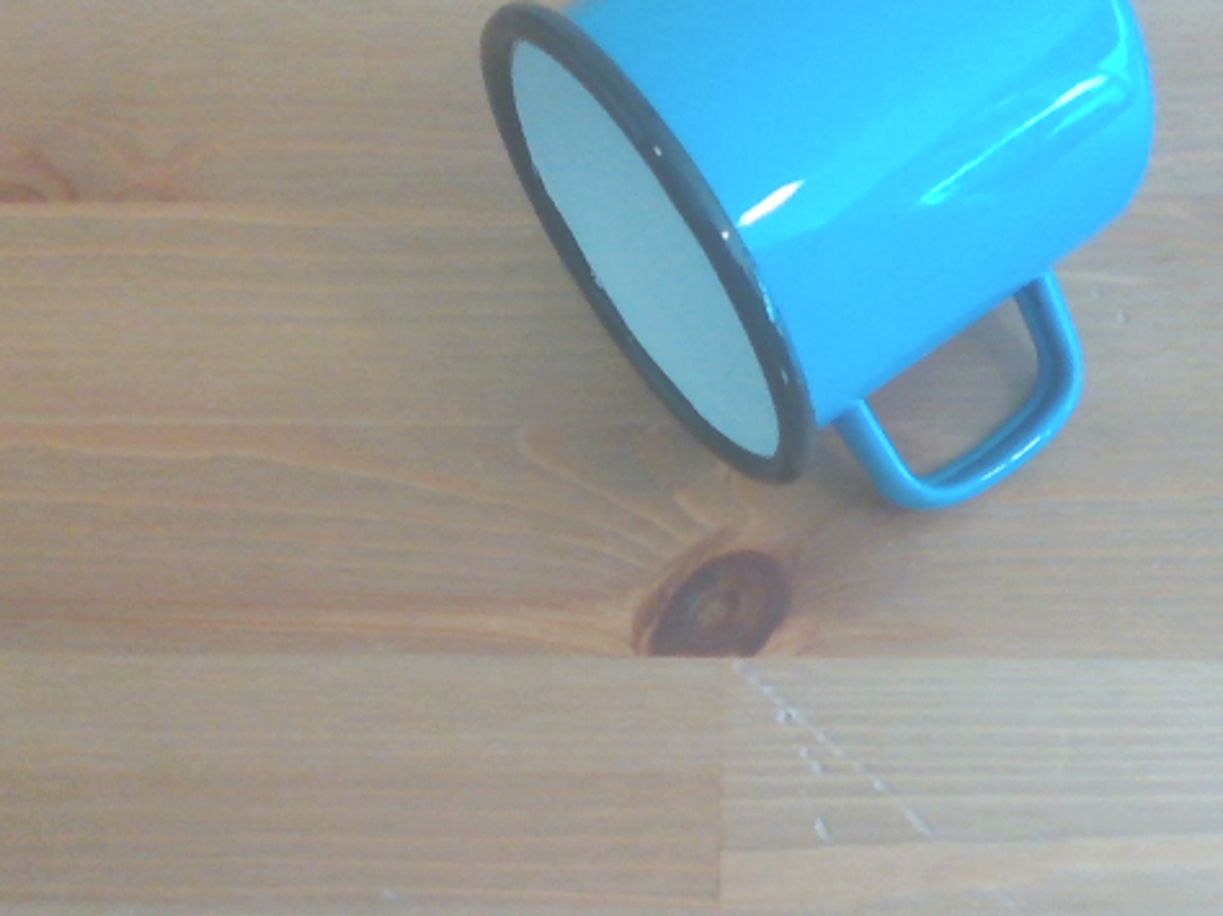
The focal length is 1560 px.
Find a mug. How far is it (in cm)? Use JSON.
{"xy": [832, 130], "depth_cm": 22.6}
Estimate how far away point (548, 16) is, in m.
0.23
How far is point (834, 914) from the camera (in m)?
0.28
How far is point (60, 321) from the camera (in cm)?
31.3
